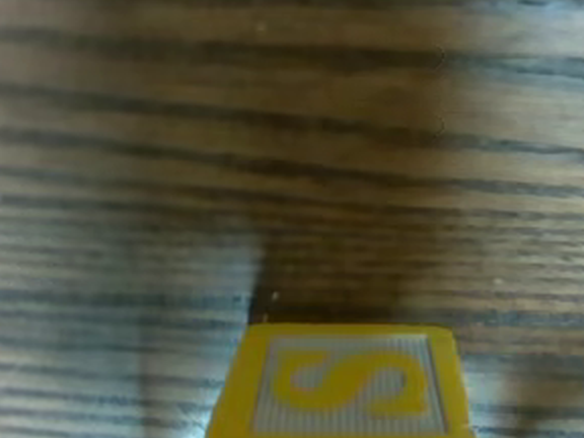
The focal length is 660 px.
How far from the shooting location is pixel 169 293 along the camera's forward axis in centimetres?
9.6

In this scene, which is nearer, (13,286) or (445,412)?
(445,412)

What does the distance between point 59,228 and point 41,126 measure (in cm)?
1.4

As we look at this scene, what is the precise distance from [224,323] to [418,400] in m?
0.033

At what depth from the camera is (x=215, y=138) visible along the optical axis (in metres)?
0.088

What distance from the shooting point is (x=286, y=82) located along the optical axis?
85 millimetres

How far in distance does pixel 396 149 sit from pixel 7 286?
0.060 metres

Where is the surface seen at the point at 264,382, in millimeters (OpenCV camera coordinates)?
(-3, 20, 81)

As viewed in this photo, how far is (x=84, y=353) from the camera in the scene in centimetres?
10.1

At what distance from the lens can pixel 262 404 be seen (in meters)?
0.077

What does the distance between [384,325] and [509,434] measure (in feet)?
0.092

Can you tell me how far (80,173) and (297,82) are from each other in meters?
0.032

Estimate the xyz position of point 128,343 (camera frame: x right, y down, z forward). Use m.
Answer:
(-0.025, 0.019, 0.099)

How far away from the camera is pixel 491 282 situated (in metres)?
0.091

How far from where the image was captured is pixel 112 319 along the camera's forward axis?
0.323 ft

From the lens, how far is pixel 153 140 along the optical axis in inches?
3.52

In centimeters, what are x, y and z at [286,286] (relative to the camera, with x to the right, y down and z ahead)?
(-0.1, 1.0, 9.4)

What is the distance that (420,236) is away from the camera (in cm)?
9.0

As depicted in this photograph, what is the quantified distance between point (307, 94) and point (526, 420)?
5.9 cm
